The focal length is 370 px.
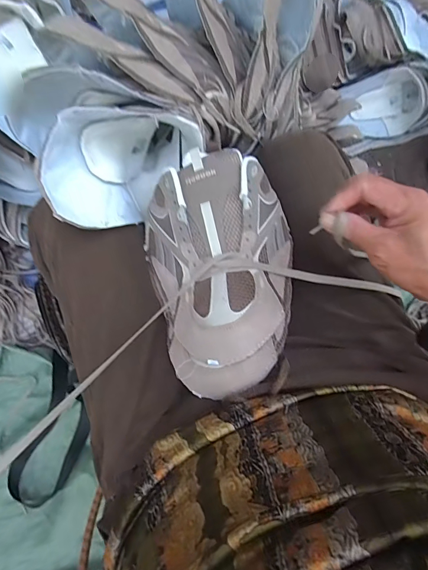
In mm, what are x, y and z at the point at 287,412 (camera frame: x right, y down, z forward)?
(59, 103, 295)

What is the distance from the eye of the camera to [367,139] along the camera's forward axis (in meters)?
1.011

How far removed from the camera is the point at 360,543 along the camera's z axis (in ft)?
0.578

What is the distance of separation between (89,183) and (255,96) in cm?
23.2

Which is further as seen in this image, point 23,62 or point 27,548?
point 27,548

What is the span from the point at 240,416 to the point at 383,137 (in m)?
0.973

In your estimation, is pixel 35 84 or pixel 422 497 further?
pixel 35 84

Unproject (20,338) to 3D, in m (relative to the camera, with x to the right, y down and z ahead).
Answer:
(-0.426, 0.119, 0.806)

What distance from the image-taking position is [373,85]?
95.0 centimetres

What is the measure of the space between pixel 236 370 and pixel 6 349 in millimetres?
632

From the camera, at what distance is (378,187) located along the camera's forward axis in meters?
0.286

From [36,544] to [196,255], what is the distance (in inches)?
26.04

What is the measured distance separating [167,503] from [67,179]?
0.312 meters

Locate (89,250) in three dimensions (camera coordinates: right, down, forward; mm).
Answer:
(-132, -37, 387)

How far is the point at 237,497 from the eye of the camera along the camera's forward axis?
247 mm

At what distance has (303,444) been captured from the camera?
263 mm

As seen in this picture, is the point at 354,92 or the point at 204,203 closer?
the point at 204,203

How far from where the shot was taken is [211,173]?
378mm

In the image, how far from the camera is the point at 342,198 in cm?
30.6

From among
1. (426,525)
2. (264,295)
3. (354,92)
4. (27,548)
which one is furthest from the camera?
(354,92)

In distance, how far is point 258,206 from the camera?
37.8 cm

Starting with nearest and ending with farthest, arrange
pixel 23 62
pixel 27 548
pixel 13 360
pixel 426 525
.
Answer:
pixel 426 525
pixel 23 62
pixel 27 548
pixel 13 360

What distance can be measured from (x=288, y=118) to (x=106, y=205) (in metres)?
0.282
